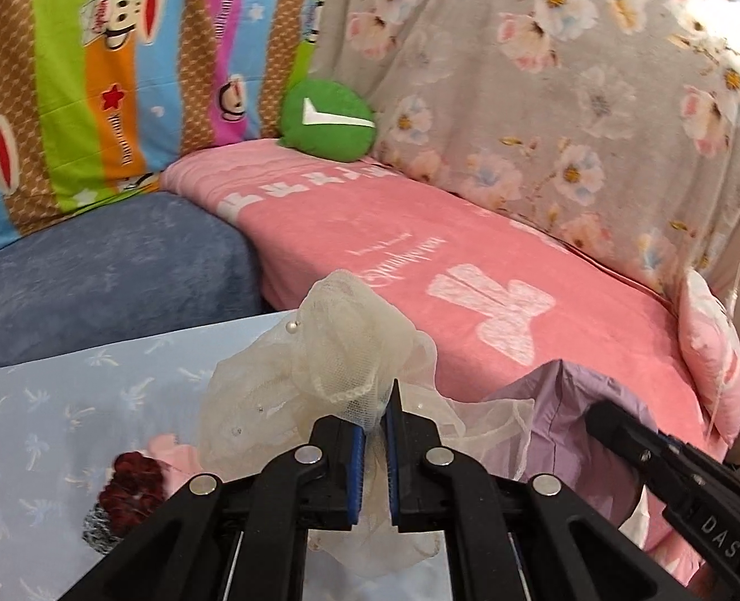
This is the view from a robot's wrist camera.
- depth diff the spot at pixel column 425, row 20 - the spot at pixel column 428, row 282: 8.4 inches.
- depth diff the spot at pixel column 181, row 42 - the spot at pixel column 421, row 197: -15.5 inches.
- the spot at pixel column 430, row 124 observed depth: 40.0 inches.
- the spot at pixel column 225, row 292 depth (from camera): 28.1 inches.
